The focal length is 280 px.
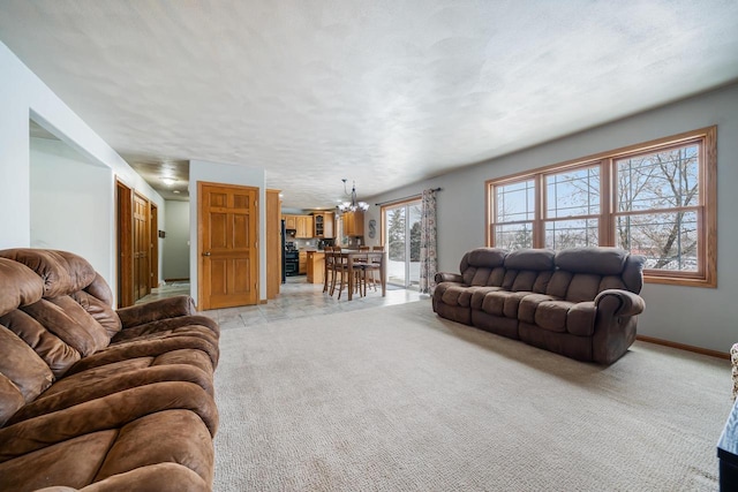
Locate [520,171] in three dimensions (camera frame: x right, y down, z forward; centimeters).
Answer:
(237, -117, 438)

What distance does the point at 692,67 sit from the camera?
7.63 ft

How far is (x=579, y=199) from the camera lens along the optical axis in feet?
12.5

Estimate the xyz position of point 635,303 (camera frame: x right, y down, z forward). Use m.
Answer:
(2.31, 0.50, 2.42)

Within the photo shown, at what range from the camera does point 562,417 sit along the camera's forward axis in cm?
172

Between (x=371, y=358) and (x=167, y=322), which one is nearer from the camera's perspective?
(x=167, y=322)

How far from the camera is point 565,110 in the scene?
3.04 meters

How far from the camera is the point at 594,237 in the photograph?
12.1 ft

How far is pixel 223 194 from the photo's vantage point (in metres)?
4.77

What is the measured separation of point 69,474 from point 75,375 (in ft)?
2.76

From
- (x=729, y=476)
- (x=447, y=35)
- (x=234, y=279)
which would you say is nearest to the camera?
(x=729, y=476)

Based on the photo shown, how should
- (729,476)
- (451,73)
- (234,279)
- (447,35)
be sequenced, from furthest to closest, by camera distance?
(234,279) → (451,73) → (447,35) → (729,476)

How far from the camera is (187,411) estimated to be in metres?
1.02

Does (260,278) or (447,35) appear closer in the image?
(447,35)

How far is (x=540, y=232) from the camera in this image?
167 inches

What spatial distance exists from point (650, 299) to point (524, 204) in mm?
1987

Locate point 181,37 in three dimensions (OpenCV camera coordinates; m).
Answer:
(-1.29, -1.44, 1.93)

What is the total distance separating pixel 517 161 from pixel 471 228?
1353 mm

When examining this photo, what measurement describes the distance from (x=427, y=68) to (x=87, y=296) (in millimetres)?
3005

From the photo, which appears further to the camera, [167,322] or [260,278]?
[260,278]

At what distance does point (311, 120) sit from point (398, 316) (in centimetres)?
288

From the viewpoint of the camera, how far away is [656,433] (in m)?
1.58

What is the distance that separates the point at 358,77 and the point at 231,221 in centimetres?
347
